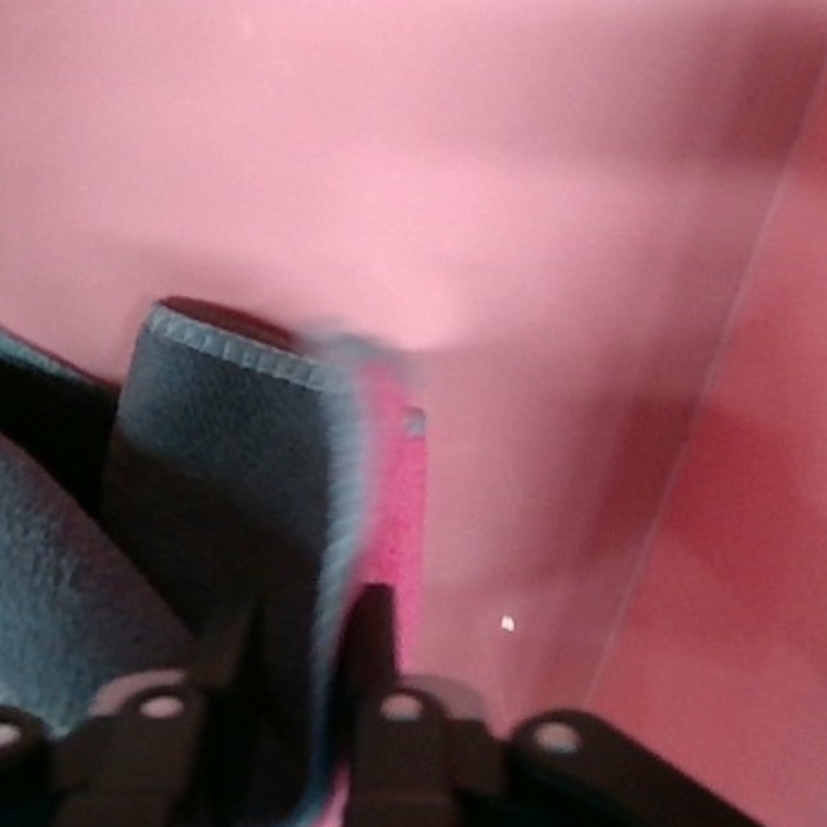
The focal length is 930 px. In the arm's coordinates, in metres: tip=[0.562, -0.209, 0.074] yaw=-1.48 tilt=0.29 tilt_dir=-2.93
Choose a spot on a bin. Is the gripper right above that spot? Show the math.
Bin: pixel (665, 80)
Spot straight below the gripper: (311, 641)
Gap right in the image ≈ 0.077 m
Gap up in the image ≈ 0.085 m
Image right, in the arm's axes = (cos(yaw), sin(yaw)) = (cos(-1.48), sin(-1.48)) = (0.091, -0.996)
Image up, in the arm's axes = (-sin(yaw), cos(yaw)) = (0.996, 0.091)
Move = gap right · image right + gap up · image up = 0.077 · (0.091, -0.996) + 0.085 · (0.996, 0.091) = (0.092, -0.069) m
New position = tip + move = (0.562, -0.209) + (0.092, -0.069) = (0.654, -0.278) m
Distance to move = √(0.092² + (-0.069)²) = 0.115 m
Lined up (within 0.02 m)? 0.115 ≥ 0.02, so no
